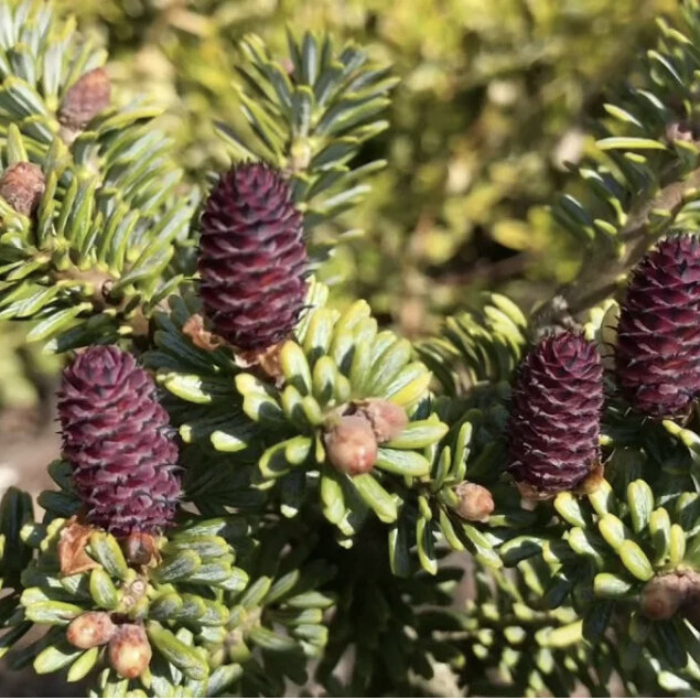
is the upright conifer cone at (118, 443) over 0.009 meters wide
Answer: yes
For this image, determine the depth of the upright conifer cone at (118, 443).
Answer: 0.188 meters
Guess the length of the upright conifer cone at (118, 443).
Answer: 0.033 meters
